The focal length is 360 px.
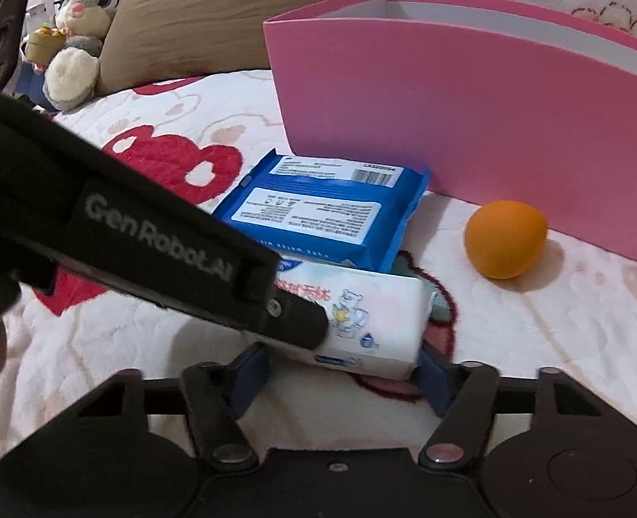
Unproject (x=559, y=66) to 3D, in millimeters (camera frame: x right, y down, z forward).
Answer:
(109, -89, 119)

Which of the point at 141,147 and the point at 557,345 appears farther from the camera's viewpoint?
the point at 141,147

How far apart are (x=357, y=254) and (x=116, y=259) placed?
131 mm

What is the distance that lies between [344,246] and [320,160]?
8.1cm

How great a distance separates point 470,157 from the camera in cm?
18.6

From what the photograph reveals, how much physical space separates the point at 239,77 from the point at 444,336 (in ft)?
1.387

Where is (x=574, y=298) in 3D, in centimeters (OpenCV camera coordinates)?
(13.7, 2.1, 15.6)

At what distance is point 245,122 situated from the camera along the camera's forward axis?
329 mm

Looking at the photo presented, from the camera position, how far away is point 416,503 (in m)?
0.044

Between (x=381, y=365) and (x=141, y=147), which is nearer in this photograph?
(x=381, y=365)

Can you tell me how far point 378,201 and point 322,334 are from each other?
93 millimetres

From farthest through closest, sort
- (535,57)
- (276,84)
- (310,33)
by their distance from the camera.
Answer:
(276,84), (310,33), (535,57)

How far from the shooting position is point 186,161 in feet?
0.978

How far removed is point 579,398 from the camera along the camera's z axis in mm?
64

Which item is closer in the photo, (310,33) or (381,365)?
(381,365)

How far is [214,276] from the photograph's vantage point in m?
0.076

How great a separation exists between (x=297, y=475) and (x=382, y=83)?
0.628 feet

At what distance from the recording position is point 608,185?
14.1 centimetres

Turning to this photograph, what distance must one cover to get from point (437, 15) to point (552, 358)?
330mm

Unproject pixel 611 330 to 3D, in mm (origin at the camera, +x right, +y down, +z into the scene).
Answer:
(151, 37, 137)

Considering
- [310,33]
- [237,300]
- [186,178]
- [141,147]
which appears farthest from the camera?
[141,147]

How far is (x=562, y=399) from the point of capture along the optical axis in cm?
6.9

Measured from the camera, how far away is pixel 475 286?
0.172 metres
